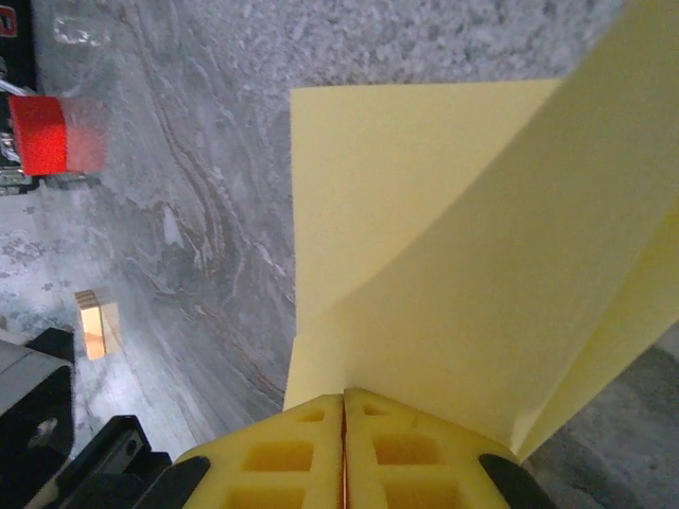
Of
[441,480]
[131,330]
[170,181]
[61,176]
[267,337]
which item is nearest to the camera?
[441,480]

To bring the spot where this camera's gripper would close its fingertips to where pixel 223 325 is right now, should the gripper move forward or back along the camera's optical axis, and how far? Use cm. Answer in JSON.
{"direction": "forward", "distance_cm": 6.1}

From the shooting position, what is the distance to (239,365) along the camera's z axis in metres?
0.150

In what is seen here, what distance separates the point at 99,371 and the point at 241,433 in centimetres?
46.7

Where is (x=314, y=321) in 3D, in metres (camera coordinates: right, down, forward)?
(-0.007, 0.017, 0.103)

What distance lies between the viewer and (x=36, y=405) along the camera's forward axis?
0.358 ft

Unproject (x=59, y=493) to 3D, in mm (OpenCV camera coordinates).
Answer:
(-101, 86, 148)

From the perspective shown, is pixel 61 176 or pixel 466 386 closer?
pixel 466 386

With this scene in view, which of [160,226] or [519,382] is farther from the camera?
[160,226]

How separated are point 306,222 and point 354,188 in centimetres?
2.0

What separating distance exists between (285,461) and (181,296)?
12.9 cm

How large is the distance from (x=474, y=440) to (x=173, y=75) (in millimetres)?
145

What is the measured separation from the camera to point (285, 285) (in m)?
0.114

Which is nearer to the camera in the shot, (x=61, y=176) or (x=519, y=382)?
(x=519, y=382)

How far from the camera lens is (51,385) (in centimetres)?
11.3

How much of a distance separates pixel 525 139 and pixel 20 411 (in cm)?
12.9

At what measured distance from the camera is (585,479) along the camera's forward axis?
6.1 centimetres

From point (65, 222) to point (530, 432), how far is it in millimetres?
479

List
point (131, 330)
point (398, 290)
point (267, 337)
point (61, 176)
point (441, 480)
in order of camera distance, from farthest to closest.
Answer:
point (61, 176)
point (131, 330)
point (267, 337)
point (398, 290)
point (441, 480)

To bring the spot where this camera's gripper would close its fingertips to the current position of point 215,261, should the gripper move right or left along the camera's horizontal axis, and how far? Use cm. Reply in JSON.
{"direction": "left", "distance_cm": 4.6}

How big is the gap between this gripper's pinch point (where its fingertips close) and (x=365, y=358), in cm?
1.4

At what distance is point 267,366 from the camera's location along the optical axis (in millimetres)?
133

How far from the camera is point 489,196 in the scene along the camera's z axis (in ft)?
0.203

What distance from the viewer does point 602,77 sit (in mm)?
49

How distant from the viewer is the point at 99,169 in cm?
26.0

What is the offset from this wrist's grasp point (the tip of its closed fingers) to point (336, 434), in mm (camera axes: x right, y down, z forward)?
(-2, -4, -22)

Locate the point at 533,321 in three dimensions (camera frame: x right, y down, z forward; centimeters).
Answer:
(2.9, 1.0, 6.1)
